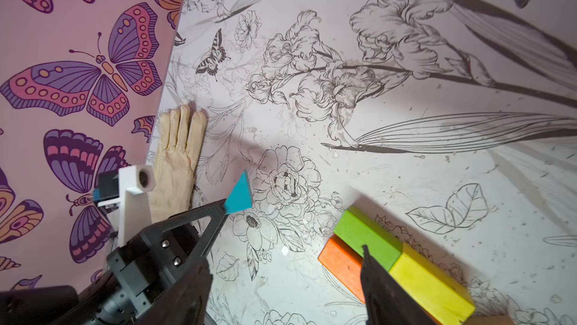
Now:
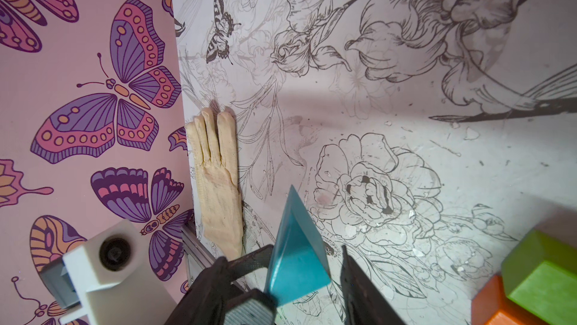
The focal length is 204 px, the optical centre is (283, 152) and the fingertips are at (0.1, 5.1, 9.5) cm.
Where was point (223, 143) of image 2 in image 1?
[191, 135]
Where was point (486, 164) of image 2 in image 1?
[339, 171]
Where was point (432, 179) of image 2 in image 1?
[317, 176]
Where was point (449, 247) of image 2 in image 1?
[319, 216]
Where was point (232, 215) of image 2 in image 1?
[182, 195]
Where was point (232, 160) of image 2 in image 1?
[196, 149]
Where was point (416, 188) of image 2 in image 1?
[310, 181]
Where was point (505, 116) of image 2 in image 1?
[348, 148]
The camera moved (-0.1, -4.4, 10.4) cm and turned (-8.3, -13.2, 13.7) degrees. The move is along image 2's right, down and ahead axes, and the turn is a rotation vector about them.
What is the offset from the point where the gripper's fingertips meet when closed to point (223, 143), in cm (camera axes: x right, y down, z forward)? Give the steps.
In image 1: (191, 135)
Lens distortion: small
With the camera's turn undone = (191, 135) rotated by (8.3, 13.2, -13.7) degrees = (237, 123)
Parallax in y = 123 - 143 = -20 px
Pixels from centre = 123 - 152 = -29 px
Depth = (focal length * move down - pixels from centre * move ahead) / parallax = (204 * (-4.4) - (-29) * 10.4) / (-20) = (-897.6 - (-301.6)) / (-20) = -596 / (-20) = 29.8 cm
Right of the camera = (x - centre x) * depth / focal length = (223 - 283) * 29.8 / 204 = -8.8 cm
Down from the camera = (y - centre y) * depth / focal length = (143 - 152) * 29.8 / 204 = -1.3 cm
Offset = (right, down, depth) - fingertips = (-8.8, -1.3, 29.8) - (0.1, 5.1, 9.5) = (-8.9, -6.4, 20.3) cm
Would the fingertips close on that exact spot? no
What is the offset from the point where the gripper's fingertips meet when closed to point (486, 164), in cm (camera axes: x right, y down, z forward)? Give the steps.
In image 1: (339, 171)
Lens distortion: small
With the camera's turn undone = (339, 171) rotated by (8.3, 13.2, -13.7) degrees = (393, 121)
Parallax in x = 393 - 486 = -93 px
Pixels from centre = 393 - 283 = 110 px
Depth = (focal length * move right - pixels from centre * move ahead) / parallax = (204 * (-0.1) - 110 * 10.4) / (-93) = (-20.4 - 1144) / (-93) = -1164.4 / (-93) = 12.5 cm
Right of the camera = (x - centre x) * depth / focal length = (486 - 283) * 12.5 / 204 = 12.4 cm
Down from the camera = (y - centre y) * depth / focal length = (164 - 152) * 12.5 / 204 = 0.7 cm
Offset = (right, down, depth) - fingertips = (12.4, 0.7, 12.5) - (0.1, 5.1, 9.5) = (12.3, -4.4, 3.0) cm
Would the fingertips close on that exact spot? no
